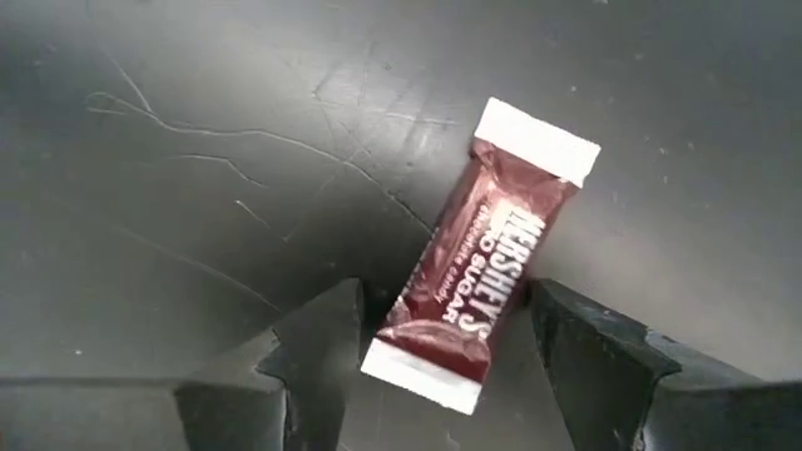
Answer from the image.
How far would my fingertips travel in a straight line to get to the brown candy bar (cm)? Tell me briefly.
Measured at the fingertips, my distance to the brown candy bar is 1.2 centimeters.
